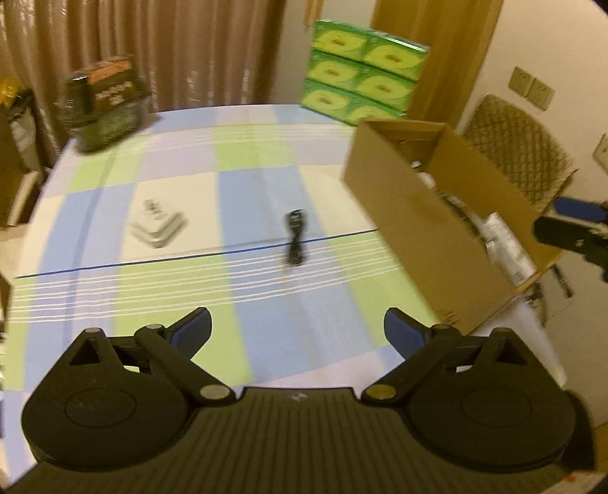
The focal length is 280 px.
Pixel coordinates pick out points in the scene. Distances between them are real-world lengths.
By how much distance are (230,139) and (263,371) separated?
0.45 meters

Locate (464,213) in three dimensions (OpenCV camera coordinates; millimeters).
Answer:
(212, -38, 322)

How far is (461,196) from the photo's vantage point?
1.586 feet

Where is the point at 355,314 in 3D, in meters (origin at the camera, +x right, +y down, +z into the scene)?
(0.068, 0.086, 0.332)

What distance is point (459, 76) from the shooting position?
0.76 metres

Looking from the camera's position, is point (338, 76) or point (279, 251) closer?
point (279, 251)

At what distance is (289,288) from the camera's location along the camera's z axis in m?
0.34

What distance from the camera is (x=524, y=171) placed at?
0.65 m

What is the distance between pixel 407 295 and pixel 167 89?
1499 millimetres

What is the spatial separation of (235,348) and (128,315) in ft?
0.44

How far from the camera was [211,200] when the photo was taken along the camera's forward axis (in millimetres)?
420

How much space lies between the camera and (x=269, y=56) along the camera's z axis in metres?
1.26

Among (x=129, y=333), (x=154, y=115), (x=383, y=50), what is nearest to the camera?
(x=129, y=333)

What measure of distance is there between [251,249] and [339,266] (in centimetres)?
12.0

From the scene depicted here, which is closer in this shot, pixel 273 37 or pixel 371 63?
pixel 371 63

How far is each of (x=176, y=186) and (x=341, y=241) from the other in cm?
27.8

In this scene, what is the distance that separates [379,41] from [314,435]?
67.6cm

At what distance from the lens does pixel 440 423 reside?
46 millimetres

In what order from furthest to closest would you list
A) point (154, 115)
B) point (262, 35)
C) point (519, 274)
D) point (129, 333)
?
point (262, 35)
point (154, 115)
point (519, 274)
point (129, 333)

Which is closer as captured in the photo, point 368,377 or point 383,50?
point 368,377

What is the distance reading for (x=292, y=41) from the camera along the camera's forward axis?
1.04 metres

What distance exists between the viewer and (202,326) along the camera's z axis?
120 mm

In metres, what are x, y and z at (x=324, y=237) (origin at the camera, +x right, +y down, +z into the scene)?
(0.035, -0.008, 0.407)
